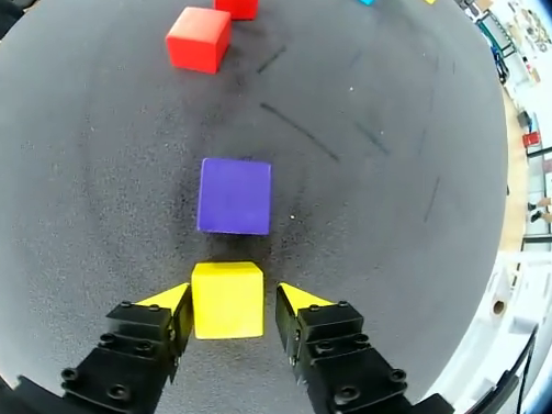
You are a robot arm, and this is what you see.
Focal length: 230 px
which farther the purple cube at pixel x=234, y=196 vs the spot at pixel x=381, y=42	The spot at pixel x=381, y=42
the spot at pixel x=65, y=242 depth estimate	95 millimetres
range to the spot at pixel x=222, y=42	108 millimetres
depth of the spot at pixel x=115, y=213	106 millimetres
depth to the spot at pixel x=262, y=142	128 millimetres
the spot at pixel x=357, y=86 camera range	149 millimetres
